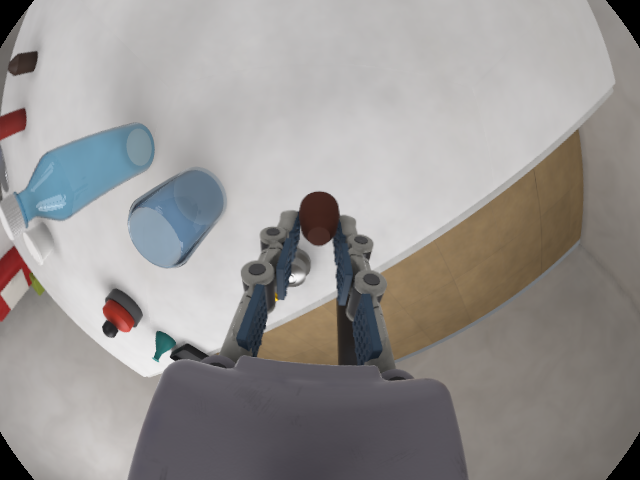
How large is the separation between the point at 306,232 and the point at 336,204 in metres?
0.03

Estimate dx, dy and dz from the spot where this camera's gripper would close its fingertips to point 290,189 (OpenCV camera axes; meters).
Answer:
(-0.029, -0.054, 0.092)

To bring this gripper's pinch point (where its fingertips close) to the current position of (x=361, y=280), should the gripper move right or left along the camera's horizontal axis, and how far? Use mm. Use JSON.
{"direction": "right", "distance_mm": 20}

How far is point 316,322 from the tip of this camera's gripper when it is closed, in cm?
170.7

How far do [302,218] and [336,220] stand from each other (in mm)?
19

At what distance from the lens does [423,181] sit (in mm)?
221

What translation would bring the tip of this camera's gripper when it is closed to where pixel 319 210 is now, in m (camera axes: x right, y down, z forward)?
(0.002, -0.017, -0.017)

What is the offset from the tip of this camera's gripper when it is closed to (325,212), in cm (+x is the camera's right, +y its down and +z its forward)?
(0.5, -1.6, -1.7)

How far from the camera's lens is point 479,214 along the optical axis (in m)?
1.16

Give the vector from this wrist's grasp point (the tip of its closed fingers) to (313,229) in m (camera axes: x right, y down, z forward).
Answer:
(-0.001, -0.006, -0.023)

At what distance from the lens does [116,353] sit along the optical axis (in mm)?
620

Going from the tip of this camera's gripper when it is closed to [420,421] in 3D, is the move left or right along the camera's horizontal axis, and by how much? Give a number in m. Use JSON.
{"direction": "right", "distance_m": 0.025}

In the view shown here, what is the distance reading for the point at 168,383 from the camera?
1.43 inches

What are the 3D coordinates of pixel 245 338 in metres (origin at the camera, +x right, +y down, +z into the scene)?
(-0.025, 0.033, 0.067)

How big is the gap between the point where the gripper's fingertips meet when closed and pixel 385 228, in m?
0.14

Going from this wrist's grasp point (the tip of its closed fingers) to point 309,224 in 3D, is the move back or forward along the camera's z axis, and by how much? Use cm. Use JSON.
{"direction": "back", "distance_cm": 2.1}

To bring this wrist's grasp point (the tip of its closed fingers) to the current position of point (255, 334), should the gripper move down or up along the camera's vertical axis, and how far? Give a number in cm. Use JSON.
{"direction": "down", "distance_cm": 3.5}

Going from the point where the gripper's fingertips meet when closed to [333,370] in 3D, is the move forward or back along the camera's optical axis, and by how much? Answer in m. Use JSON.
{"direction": "back", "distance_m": 0.089}

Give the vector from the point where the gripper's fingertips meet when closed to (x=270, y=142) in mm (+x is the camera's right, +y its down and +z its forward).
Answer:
(-47, -97, 65)

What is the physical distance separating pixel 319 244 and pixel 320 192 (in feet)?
0.12
